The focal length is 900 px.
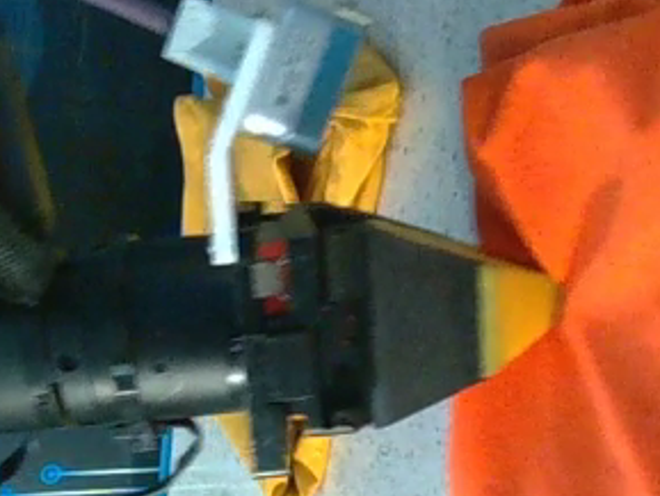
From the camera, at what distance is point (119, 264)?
10.46 inches

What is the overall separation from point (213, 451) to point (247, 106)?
434 millimetres

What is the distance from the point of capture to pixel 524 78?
0.28m

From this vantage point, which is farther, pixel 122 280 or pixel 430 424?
pixel 430 424

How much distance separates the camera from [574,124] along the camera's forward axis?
0.863ft

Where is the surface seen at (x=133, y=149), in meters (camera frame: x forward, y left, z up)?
(0.765, 0.167, 0.083)

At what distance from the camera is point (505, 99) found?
0.28m

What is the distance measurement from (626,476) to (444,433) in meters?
0.13

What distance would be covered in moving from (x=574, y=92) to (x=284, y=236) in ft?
0.31

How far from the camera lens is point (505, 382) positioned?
289mm

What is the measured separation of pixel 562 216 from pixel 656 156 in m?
0.04

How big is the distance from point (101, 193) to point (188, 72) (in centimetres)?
12.8

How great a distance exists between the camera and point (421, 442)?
38.7 centimetres

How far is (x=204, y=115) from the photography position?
59.5cm

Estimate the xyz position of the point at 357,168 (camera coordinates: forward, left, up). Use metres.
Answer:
(0.430, -0.013, 0.037)

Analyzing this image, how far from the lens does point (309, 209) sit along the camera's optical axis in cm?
27.7

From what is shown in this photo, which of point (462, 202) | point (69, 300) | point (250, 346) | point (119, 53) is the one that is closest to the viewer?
point (250, 346)

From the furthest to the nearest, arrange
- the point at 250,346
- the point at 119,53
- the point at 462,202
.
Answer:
1. the point at 119,53
2. the point at 462,202
3. the point at 250,346

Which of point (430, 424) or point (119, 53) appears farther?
point (119, 53)

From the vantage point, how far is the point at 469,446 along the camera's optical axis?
0.30 m

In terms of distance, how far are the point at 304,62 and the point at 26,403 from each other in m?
0.12

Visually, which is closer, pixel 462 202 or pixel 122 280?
pixel 122 280

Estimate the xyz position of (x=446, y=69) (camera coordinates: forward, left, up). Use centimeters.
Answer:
(38.9, -5.0, 7.6)
